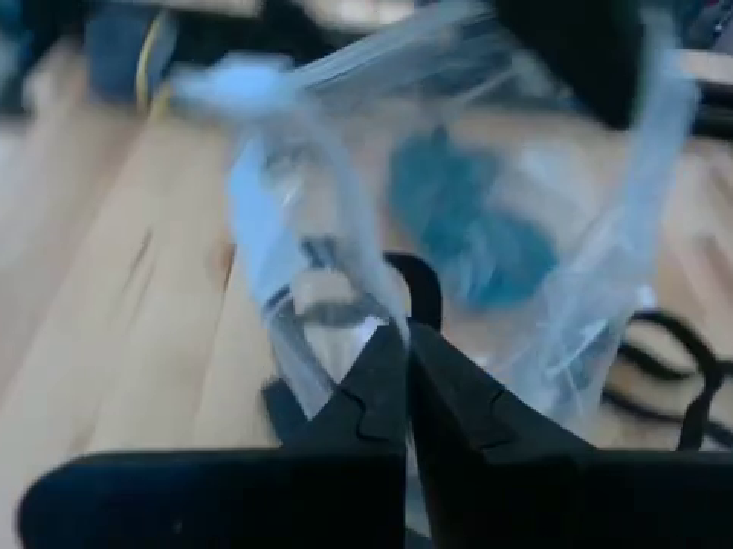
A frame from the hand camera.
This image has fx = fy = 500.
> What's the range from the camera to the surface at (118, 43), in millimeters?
The distance from the camera to the surface at (118, 43) is 361 millimeters.
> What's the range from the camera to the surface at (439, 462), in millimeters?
The distance from the camera to the surface at (439, 462) is 77 millimeters.
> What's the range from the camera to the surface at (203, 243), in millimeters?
The distance from the camera to the surface at (203, 243) is 302 millimeters.
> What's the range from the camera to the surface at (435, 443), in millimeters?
The distance from the camera to the surface at (435, 443) is 78 millimeters.
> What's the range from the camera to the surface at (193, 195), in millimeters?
The distance from the camera to the surface at (193, 195) is 326 millimeters.
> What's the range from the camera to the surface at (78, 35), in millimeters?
The distance from the camera to the surface at (78, 35) is 409 millimeters.
